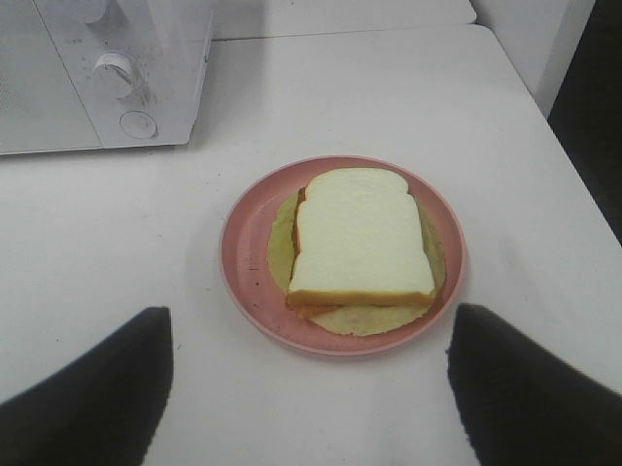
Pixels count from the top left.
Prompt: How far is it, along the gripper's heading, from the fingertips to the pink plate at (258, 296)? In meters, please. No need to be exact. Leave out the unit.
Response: 0.26

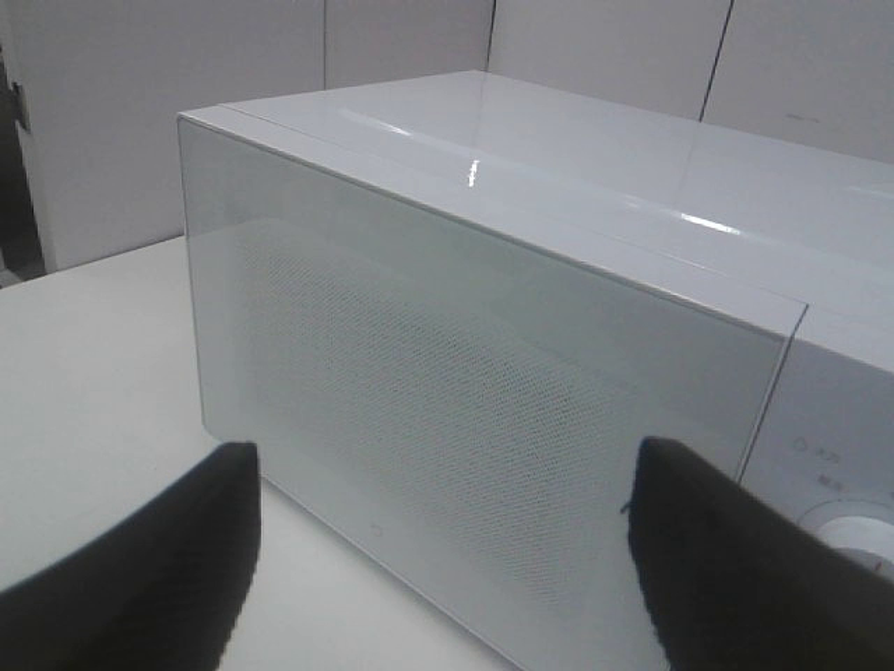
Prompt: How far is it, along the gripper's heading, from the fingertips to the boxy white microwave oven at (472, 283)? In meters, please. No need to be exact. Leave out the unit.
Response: 0.18

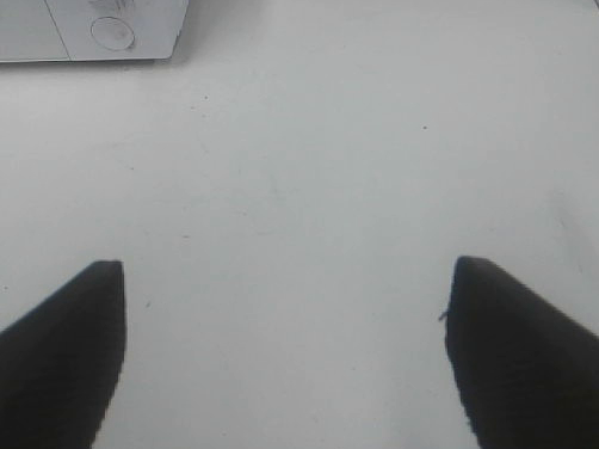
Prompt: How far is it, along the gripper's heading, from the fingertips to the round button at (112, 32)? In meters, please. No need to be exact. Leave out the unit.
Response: 0.42

